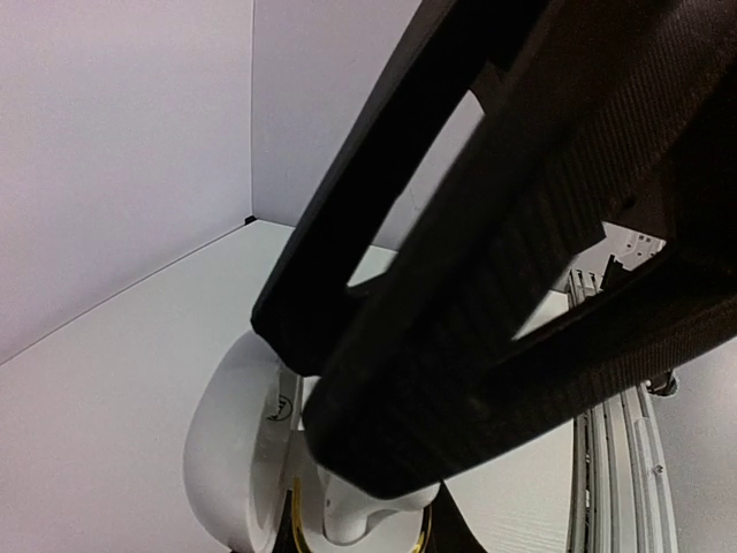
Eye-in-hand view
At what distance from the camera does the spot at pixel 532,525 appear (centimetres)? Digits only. 27.8
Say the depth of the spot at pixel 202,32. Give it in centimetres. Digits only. 62.7
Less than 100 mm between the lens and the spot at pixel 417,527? Yep
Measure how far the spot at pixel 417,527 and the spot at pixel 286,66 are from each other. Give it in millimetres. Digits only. 878
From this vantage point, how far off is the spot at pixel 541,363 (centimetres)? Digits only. 4.2
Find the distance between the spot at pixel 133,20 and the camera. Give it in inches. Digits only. 18.8
